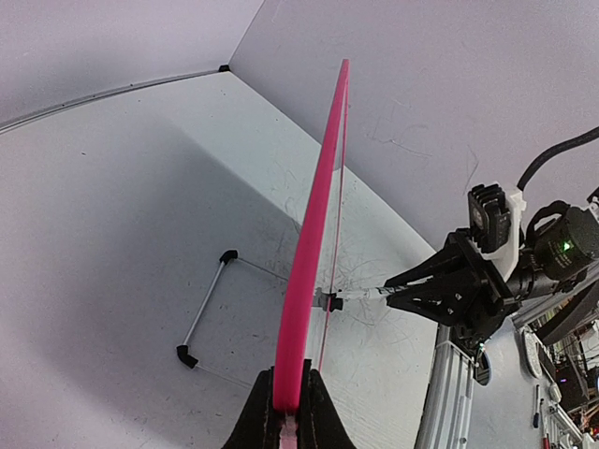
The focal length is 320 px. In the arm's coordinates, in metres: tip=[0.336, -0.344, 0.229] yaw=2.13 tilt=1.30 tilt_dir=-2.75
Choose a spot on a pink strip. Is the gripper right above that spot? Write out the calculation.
Pink strip: at (302, 280)
Going straight down, the gripper lands at: (167, 433)
Error right in the image ~ -0.020 m (measured in the arm's xy plane; from this camera angle, the point appears right of the landing spot)
Error up in the image ~ 0.010 m
Image right, in the arm's axes = (cos(yaw), sin(yaw)) = (cos(2.13), sin(2.13)) = (-0.531, 0.848)
Image up, in the arm's axes = (-sin(yaw), cos(yaw)) = (-0.848, -0.531)
Move = error right * image right + error up * image up = -0.020 * (-0.531, 0.848) + 0.010 * (-0.848, -0.531) = (0.002, -0.022) m
Target = tip + move = (0.336, -0.344) + (0.002, -0.022) = (0.338, -0.366) m
Distance to move = sqrt(0.002**2 + (-0.022)**2) = 0.022 m
Lined up (within 0.02 m)? 0.022 >= 0.02, so no
